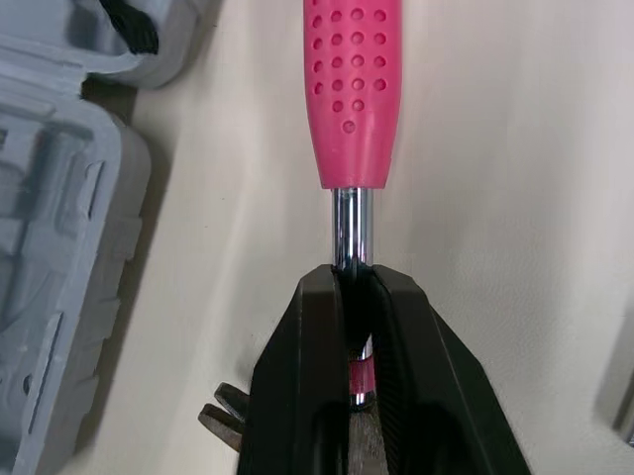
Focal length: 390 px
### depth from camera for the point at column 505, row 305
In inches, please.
4.2 in

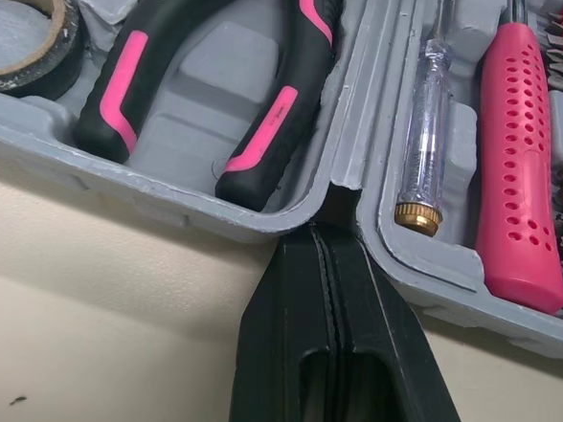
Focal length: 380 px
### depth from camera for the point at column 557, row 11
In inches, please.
5.6 in

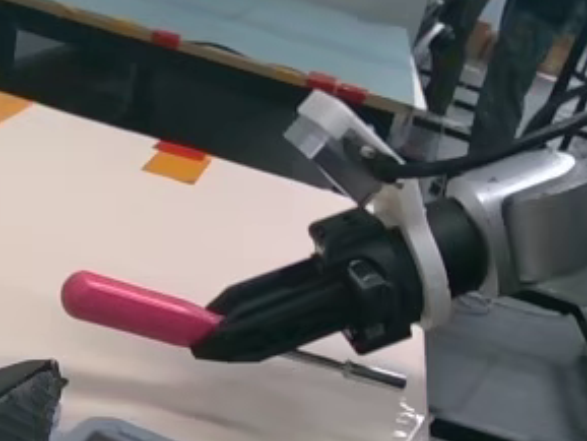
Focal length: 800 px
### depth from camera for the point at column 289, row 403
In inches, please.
16.0 in

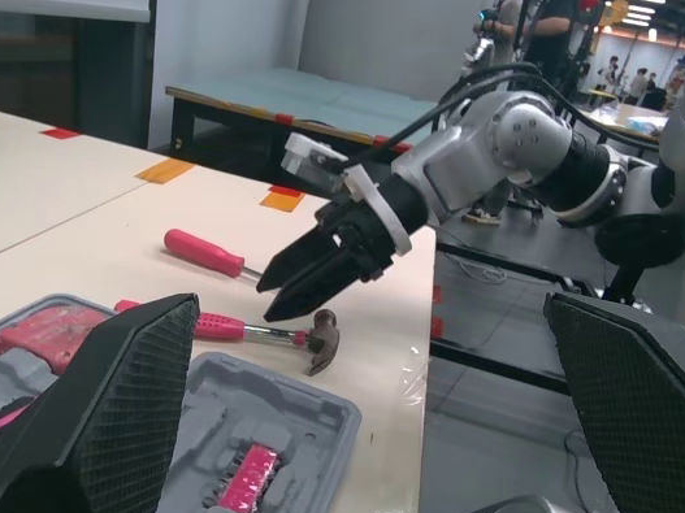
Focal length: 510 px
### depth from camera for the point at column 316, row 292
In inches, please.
14.9 in

